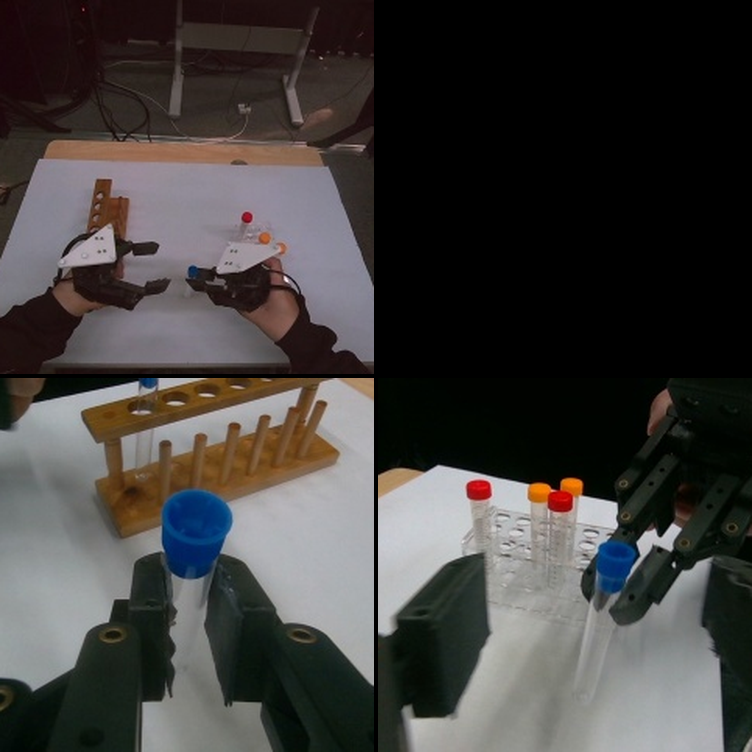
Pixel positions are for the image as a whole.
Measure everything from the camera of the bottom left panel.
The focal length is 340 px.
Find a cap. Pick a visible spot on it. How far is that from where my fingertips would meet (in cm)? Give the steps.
Where the fingertips would meet: pixel (180, 584), depth ≈ 11.2 cm
Cap: pixel (195, 531), depth ≈ 7.0 cm
Forward = object depth − fingertip depth = 7.0 − 11.2 = -4.2 cm
Right of the fingertips ≈ 0.0 cm
Down from the fingertips ≈ -1.3 cm
Total distance = √(forward² + right² + down²) = √((-4.2)² + 0.0² + (-1.3)²) = 4.4 cm
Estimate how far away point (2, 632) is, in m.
0.244
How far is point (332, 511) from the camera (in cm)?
31.1
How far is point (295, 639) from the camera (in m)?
0.070
